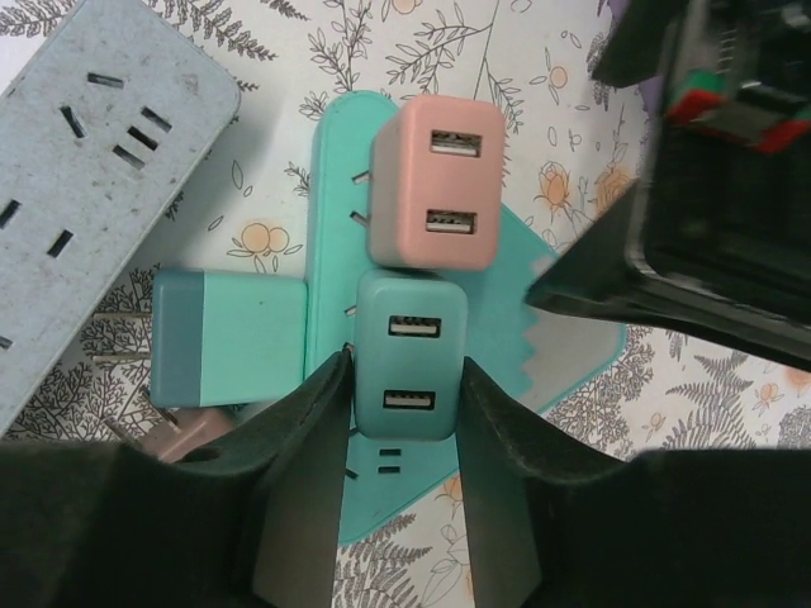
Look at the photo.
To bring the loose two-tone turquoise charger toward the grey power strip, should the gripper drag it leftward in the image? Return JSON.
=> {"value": "yes"}
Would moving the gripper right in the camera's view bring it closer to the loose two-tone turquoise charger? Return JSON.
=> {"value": "no"}
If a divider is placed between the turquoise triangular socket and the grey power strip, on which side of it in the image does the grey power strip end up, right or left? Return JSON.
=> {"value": "left"}
